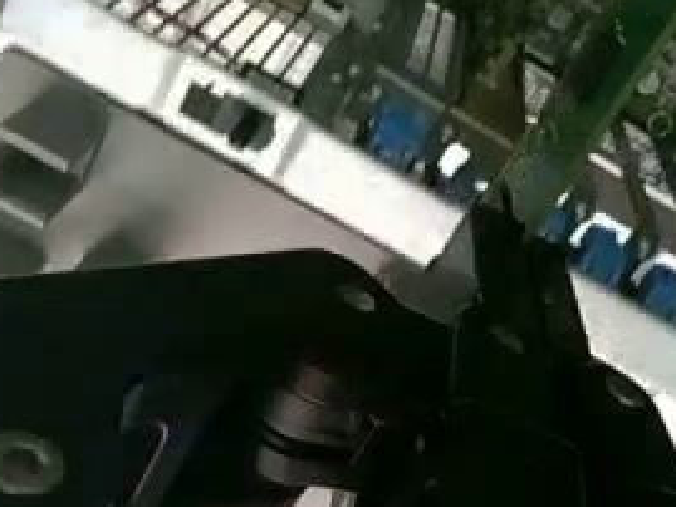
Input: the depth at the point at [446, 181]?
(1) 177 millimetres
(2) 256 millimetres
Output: (2) 256 millimetres
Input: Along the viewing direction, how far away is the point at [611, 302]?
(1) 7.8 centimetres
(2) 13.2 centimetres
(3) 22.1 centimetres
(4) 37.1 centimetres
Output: (3) 22.1 centimetres
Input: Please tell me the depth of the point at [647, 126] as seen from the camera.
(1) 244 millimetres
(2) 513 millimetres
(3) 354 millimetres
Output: (3) 354 millimetres
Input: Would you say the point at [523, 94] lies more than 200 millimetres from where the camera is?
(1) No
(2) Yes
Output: (2) Yes
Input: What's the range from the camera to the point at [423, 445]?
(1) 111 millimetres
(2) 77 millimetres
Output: (1) 111 millimetres
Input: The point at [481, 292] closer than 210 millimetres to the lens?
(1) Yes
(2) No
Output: (1) Yes
